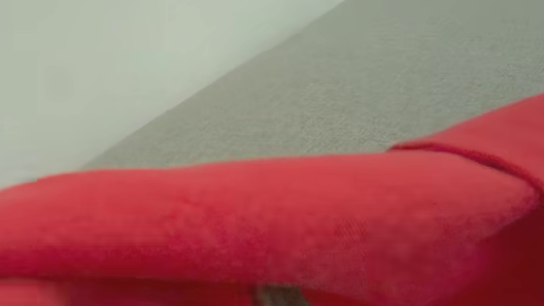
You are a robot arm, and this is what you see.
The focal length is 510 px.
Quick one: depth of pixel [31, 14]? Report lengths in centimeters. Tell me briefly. Pixel [31, 14] sits 39.0cm from the camera.
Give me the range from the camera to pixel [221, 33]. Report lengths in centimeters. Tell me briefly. Seen from the camera, pixel [221, 33] lies at a depth of 56.5cm.
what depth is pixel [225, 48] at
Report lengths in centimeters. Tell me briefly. Seen from the camera, pixel [225, 48] lies at a depth of 57.2cm.
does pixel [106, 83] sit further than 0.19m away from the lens Yep
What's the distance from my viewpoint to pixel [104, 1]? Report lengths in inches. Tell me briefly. Pixel [104, 1] is at a depth of 17.5in.
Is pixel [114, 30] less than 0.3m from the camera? Nope
